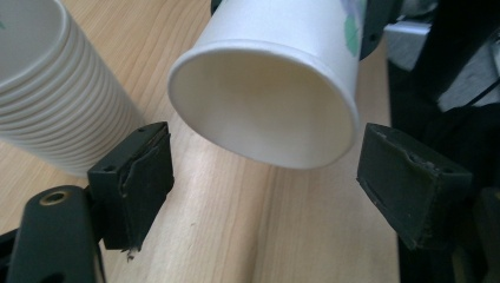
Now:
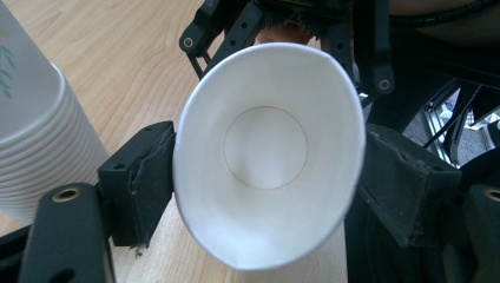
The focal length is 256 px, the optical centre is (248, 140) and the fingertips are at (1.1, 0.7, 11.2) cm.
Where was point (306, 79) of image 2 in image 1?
out of view
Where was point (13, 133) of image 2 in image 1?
[15, 74]
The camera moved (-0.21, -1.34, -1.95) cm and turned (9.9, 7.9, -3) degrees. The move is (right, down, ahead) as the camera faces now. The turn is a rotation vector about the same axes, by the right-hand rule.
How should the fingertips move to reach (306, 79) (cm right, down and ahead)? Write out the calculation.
Match in image 1: out of view, so can't triangulate
Depth ≈ 9.7 cm
Right of the camera = (x - centre x) × depth / focal length = (306 - 248) × 9.7 / 256 = 2.2 cm
Down from the camera = (y - centre y) × depth / focal length = (79 - 140) × 9.7 / 256 = -2.3 cm
Offset = (right, down, depth) - fingertips = (2.2, -2.3, 9.7) - (1.1, 0.7, 11.2) = (1.1, -3.0, -1.5) cm
Between the fingers? no
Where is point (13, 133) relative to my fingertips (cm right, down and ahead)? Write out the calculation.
Match in image 1: (15, 74)
Lens distortion: small
Corrected for the turn = (15, 74) rotated by (-9.9, -7.9, 3) degrees = (-45, 99)
Shift in x = -45 - 13 = -58 px
Pixels from centre = -45 - 248 = -293 px
Depth = (focal length × move right - pixels from centre × move ahead) / shift = (256 × (-0.21) - (-293) × (-1.95)) / (-58) = (-53.76 - 571.35) / (-58) = -625.11 / (-58) = 10.8 cm
Right of the camera = (x - centre x) × depth / focal length = (13 - 248) × 10.8 / 256 = -9.9 cm
Down from the camera = (y - centre y) × depth / focal length = (133 - 140) × 10.8 / 256 = -0.3 cm
Offset = (right, down, depth) - fingertips = (-9.9, -0.3, 10.8) - (1.1, 0.7, 11.2) = (-11.0, -1.0, -0.4) cm
Between the fingers? no
